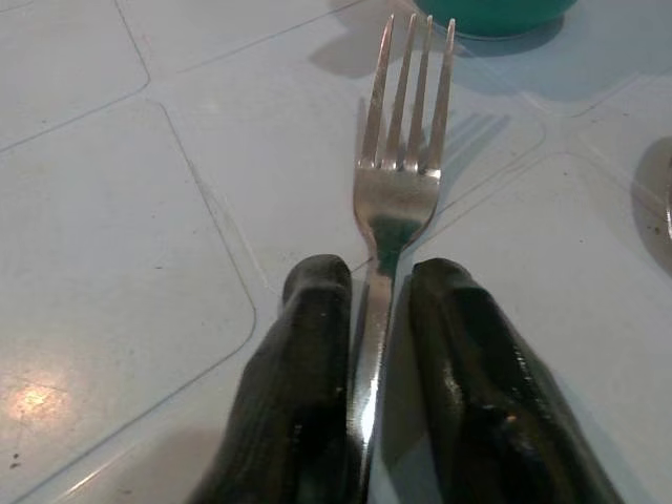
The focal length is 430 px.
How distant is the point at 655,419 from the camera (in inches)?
3.48

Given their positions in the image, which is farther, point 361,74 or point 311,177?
point 361,74

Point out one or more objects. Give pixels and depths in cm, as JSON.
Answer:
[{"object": "steel fork", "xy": [399, 180], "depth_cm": 12.5}]

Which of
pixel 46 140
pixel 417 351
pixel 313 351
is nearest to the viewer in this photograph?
pixel 313 351

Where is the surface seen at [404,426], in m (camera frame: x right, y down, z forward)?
(0.014, 0.036, 0.085)

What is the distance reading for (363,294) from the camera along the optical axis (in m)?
0.11

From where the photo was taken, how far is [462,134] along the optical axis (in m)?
0.13

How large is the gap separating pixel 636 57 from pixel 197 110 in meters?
0.16

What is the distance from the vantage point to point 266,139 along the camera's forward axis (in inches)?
5.37

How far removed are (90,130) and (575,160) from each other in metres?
0.16

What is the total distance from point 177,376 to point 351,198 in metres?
0.07

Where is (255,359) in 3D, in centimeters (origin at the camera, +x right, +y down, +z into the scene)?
(-1.5, 2.0, 7.7)

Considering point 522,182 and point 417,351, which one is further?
point 522,182

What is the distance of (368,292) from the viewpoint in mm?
109

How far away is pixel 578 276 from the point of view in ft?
0.35

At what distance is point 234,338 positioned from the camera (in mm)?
101

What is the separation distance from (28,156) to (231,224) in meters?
0.08

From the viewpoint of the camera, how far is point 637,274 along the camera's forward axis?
0.353ft
